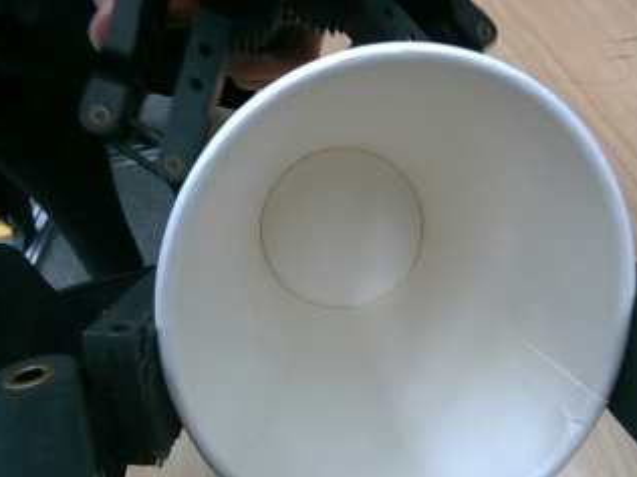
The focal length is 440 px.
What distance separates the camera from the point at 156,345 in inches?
2.56

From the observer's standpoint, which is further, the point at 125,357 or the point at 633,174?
the point at 633,174

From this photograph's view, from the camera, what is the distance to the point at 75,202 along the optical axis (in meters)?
0.43

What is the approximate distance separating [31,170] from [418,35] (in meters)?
0.38

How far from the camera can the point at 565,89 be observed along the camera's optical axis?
0.27m

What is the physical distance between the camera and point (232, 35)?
0.13 meters

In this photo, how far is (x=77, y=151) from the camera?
15.18 inches

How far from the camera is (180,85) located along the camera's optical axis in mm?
124

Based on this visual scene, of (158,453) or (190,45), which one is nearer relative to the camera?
(158,453)

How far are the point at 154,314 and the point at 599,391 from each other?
7.3 centimetres

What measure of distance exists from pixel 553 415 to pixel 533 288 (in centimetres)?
2.2

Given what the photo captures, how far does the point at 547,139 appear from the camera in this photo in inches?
2.64

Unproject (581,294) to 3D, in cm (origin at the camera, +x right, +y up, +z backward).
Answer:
(4.5, -1.0, -7.1)

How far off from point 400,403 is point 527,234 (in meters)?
0.04

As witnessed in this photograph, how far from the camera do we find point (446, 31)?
13.6cm

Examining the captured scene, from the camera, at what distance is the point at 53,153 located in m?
0.38

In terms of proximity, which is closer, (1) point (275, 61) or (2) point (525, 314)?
(2) point (525, 314)

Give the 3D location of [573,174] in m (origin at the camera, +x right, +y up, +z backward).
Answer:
(0.041, 0.010, -0.067)

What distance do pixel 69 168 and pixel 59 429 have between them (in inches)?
15.78

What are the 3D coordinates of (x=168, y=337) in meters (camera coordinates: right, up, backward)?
(-0.021, -0.014, -0.064)

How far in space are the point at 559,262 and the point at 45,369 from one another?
8.1 centimetres

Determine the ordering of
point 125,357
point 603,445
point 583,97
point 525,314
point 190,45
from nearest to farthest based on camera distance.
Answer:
point 125,357, point 525,314, point 190,45, point 603,445, point 583,97

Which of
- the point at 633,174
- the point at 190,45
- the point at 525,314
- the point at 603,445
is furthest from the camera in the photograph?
the point at 633,174
